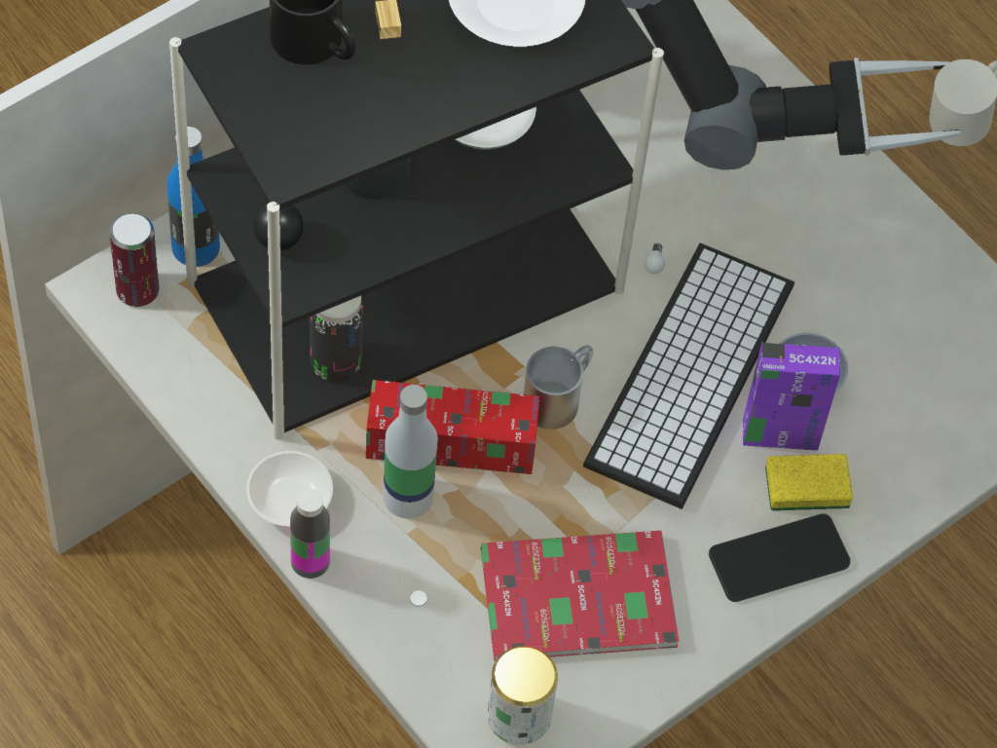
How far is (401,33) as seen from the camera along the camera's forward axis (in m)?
3.142

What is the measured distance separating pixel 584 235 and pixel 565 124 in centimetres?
23.8

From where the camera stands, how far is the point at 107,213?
362.1cm

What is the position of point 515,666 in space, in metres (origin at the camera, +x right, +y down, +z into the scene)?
(0.019, 0.324, 3.154)

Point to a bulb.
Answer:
[654,260]

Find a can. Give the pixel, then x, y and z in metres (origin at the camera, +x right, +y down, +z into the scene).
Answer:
[134,259], at (-0.436, -0.137, 3.411)

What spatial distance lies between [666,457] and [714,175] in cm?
43.7

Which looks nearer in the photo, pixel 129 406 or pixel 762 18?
pixel 129 406

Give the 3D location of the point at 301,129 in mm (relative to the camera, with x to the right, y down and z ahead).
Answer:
(-213, -264, 3067)

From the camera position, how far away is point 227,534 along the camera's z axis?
4.252 metres

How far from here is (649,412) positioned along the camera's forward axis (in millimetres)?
3444

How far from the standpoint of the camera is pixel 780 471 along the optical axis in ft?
11.158

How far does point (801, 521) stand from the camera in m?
3.387

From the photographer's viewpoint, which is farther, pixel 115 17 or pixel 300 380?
pixel 115 17

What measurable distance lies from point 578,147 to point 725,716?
1115 millimetres

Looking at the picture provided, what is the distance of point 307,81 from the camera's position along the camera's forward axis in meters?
3.101

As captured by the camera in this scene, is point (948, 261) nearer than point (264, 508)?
No

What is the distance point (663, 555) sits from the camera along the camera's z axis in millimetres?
3344

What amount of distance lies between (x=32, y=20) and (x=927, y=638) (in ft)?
5.888
